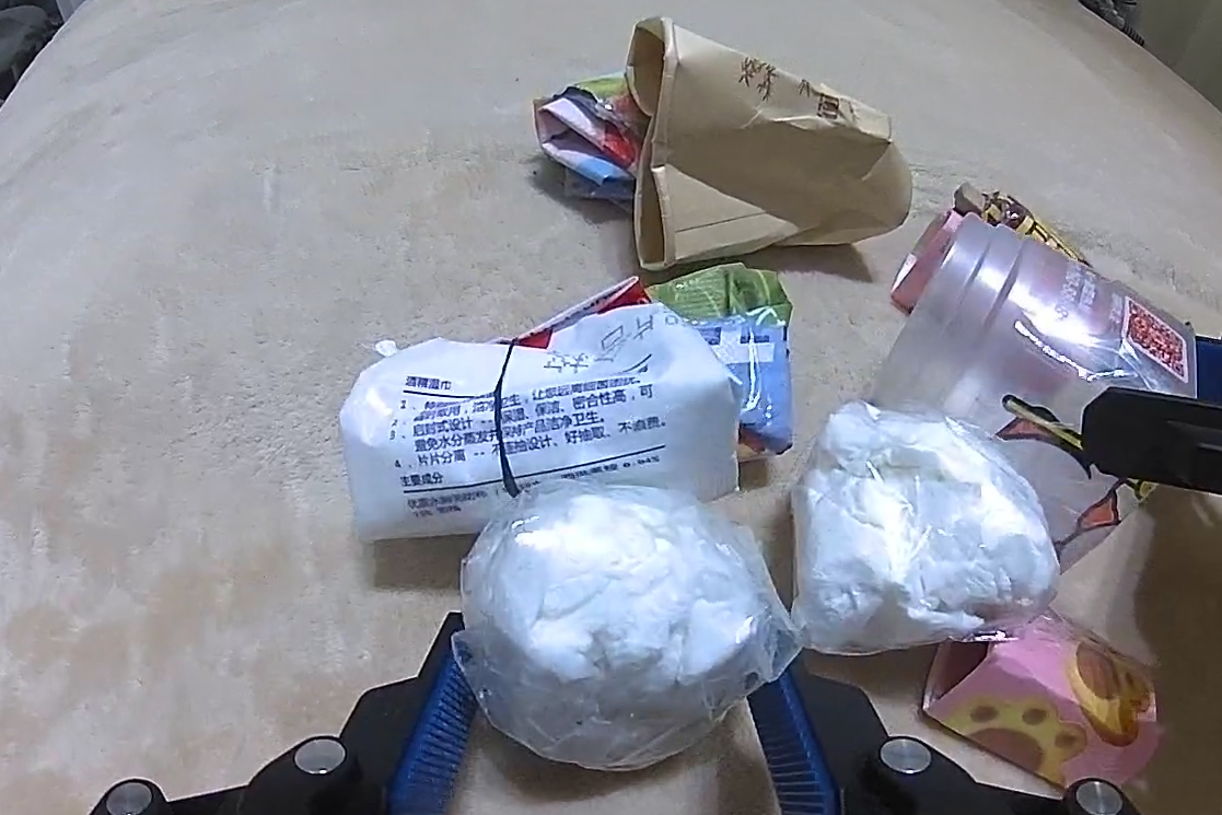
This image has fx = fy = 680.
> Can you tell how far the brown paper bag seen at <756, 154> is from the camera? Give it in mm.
162 mm
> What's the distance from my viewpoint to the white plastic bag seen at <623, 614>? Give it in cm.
9.1 cm
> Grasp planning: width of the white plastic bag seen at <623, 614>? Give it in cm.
5.0 cm
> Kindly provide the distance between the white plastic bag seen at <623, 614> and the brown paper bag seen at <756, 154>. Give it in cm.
12.9 cm
